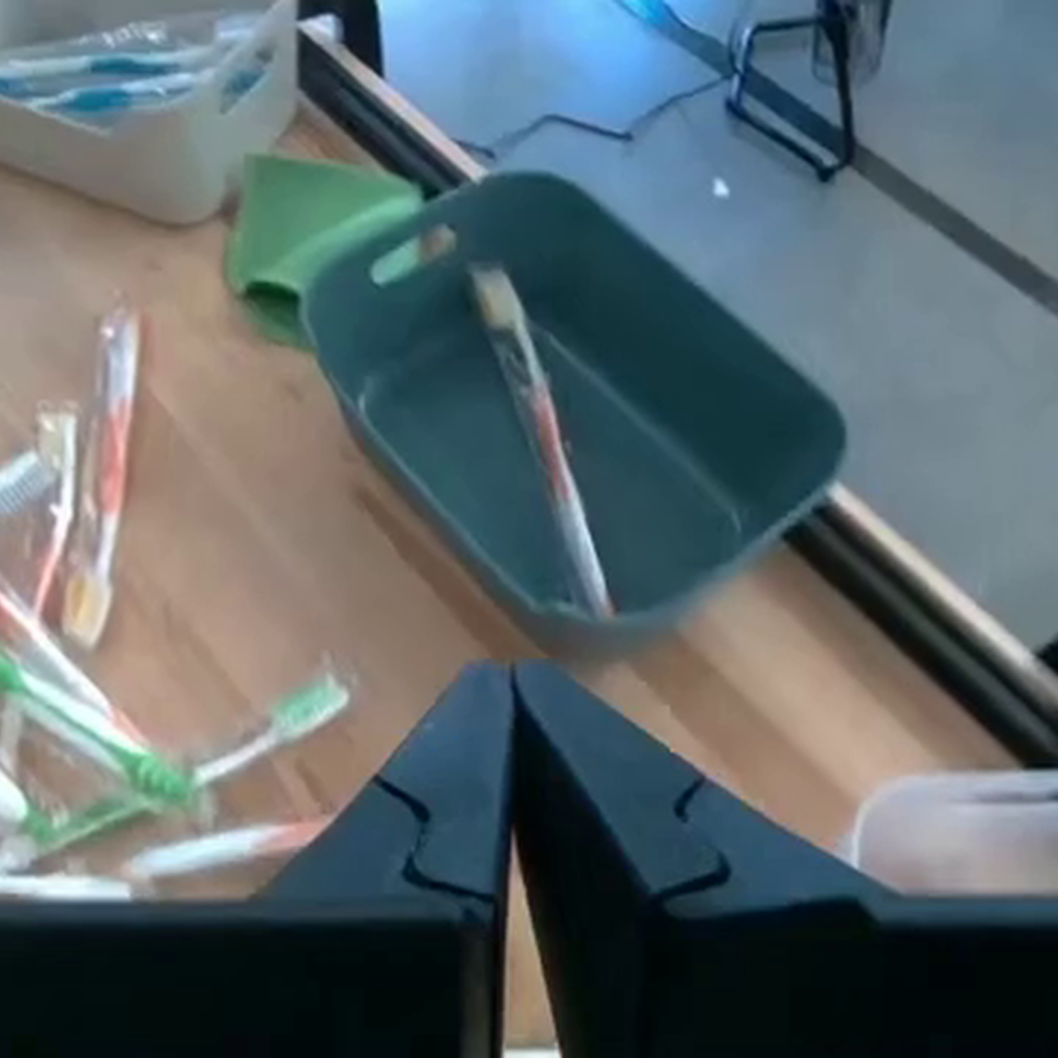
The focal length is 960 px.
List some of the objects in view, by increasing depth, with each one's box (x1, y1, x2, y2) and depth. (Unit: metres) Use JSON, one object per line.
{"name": "wrapped toothbrush", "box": [118, 817, 329, 888], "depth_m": 0.347}
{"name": "wrapped toothbrush", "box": [62, 306, 141, 649], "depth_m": 0.386}
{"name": "dark green plastic bin", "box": [306, 173, 846, 655], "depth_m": 0.429}
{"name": "wrapped toothbrush", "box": [470, 267, 614, 617], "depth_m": 0.445}
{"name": "green cloth", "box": [226, 156, 423, 350], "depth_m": 0.499}

